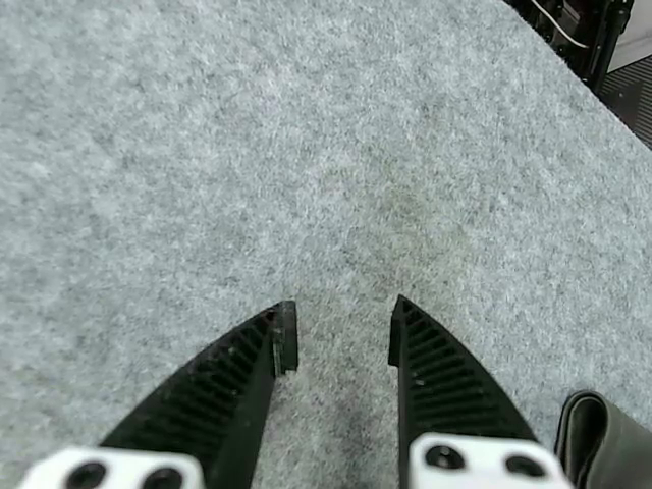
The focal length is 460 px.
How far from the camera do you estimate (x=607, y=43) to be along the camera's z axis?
873 mm

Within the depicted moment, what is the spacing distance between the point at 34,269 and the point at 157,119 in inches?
2.16

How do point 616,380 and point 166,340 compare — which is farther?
point 616,380

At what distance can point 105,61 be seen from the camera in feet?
0.45

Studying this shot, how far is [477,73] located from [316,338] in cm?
12.9

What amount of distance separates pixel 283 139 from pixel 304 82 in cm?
2.3

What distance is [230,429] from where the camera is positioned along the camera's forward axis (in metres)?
0.09

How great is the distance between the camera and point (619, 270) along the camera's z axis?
204mm

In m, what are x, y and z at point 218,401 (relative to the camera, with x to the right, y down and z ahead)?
(-0.019, 0.033, 0.094)

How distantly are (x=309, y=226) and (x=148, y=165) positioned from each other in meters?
0.05

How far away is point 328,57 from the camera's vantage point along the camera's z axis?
0.17 m

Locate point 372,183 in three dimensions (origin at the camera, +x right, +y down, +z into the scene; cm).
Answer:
(2.1, -2.0, 16.8)

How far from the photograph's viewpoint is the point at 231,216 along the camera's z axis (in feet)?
0.48

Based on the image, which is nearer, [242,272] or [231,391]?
[231,391]

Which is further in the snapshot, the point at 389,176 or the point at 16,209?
the point at 389,176

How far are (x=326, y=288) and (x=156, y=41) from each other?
9.5 cm

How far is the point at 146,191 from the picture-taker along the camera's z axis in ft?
0.45

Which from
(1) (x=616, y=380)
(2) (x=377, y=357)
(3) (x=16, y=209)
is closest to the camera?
(3) (x=16, y=209)

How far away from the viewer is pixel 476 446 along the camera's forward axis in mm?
73

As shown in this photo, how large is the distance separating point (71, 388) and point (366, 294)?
3.64 inches

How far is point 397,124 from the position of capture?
17.6 centimetres

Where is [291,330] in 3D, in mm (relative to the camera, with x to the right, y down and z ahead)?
(-6, 25, 125)

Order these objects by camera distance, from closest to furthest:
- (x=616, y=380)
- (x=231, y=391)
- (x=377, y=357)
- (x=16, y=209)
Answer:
1. (x=231, y=391)
2. (x=16, y=209)
3. (x=377, y=357)
4. (x=616, y=380)
